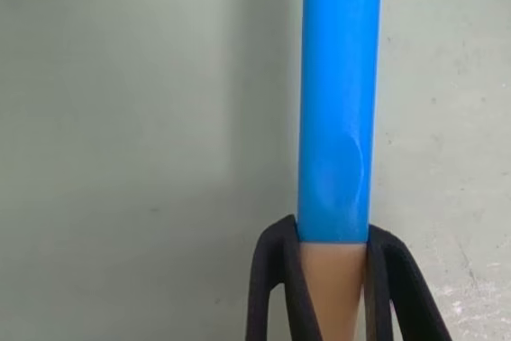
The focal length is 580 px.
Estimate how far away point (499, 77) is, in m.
0.141
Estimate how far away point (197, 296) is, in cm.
14.6
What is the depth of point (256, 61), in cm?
13.9
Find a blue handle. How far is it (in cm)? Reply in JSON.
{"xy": [339, 195], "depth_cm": 13.6}
